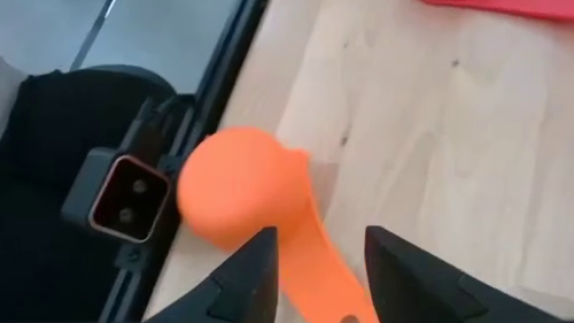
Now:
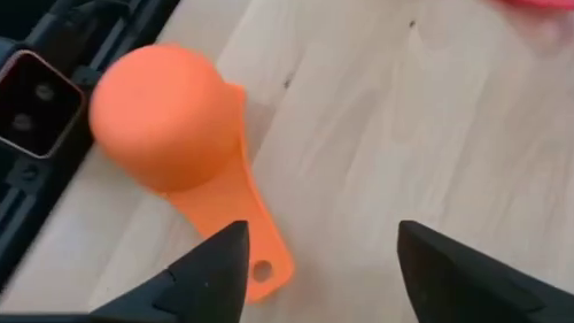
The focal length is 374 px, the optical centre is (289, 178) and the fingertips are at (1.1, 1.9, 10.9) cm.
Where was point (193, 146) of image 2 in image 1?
[267, 211]
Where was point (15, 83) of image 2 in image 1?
[117, 184]
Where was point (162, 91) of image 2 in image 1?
[235, 170]
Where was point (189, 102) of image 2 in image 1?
[260, 176]
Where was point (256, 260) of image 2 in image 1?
[342, 316]
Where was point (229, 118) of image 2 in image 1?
[295, 181]
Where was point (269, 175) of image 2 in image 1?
[342, 228]
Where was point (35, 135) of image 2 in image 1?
[135, 223]
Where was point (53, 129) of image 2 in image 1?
[149, 216]
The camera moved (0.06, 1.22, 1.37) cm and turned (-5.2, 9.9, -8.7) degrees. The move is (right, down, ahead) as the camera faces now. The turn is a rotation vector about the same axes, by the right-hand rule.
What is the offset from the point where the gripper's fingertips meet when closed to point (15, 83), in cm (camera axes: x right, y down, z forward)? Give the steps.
In image 1: (117, 184)
Lens distortion: small
Corrected for the turn = (117, 184) rotated by (5.2, -9.9, 8.7) degrees = (34, 115)
Disparity in y = 115 - 83 = 32 px
Pixels from centre = 115 - 178 = -63 px
Depth = (focal length × move down - pixels from centre × move ahead) / disparity = (374 × 1.22 - (-63) × 1.37) / 32 = (456.28 - (-86.31)) / 32 = 542.59 / 32 = 17.0 cm
Right of the camera ≈ -12.7 cm
Down from the camera ≈ -4.4 cm
From the fingertips = (right, down, depth) - fingertips = (-12.7, -4.4, 17.0) - (1.1, 1.9, 10.9) = (-13.8, -6.3, 6.1) cm
Between the fingers? no
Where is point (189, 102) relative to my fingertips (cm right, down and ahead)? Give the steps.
In image 1: (260, 176)
Lens distortion: small
Corrected for the turn = (260, 176) rotated by (5.2, -9.9, 8.7) degrees = (197, 132)
Disparity in y = 132 - 102 = 30 px
Pixels from centre = 132 - 178 = -46 px
Depth = (focal length × move down - pixels from centre × move ahead) / disparity = (374 × 1.22 - (-46) × 1.37) / 30 = (456.28 - (-63.02)) / 30 = 519.3 / 30 = 17.3 cm
Right of the camera = (x - centre x) × depth / focal length = (189 - 289) × 17.3 / 374 = -4.6 cm
Down from the camera = (y - centre y) × depth / focal length = (102 - 178) × 17.3 / 374 = -3.5 cm
From the fingertips = (right, down, depth) - fingertips = (-4.6, -3.5, 17.3) - (1.1, 1.9, 10.9) = (-5.7, -5.4, 6.4) cm
Between the fingers? no
